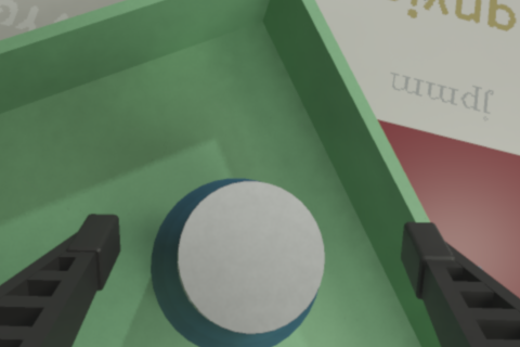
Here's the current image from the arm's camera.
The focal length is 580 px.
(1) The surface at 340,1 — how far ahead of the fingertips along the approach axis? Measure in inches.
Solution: In the pointing direction, the distance still to close between the jaws and the surface at 340,1 is 4.8 inches.
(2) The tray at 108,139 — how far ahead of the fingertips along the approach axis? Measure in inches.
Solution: In the pointing direction, the distance still to close between the jaws and the tray is 2.7 inches.
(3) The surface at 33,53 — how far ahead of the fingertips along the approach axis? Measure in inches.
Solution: In the pointing direction, the distance still to close between the jaws and the surface at 33,53 is 1.8 inches.
